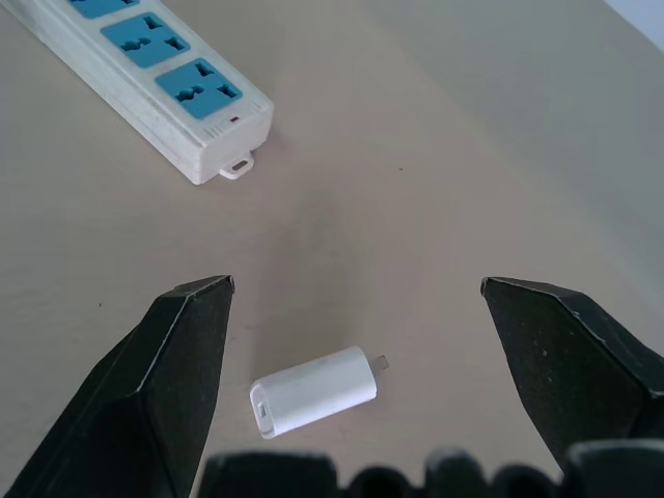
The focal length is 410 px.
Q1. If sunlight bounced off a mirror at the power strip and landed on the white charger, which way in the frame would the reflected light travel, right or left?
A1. Right.

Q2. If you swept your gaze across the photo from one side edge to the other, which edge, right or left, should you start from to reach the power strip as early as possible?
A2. Left.

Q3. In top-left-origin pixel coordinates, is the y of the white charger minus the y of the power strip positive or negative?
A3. Positive.

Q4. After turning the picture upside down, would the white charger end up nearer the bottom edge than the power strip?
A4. No.

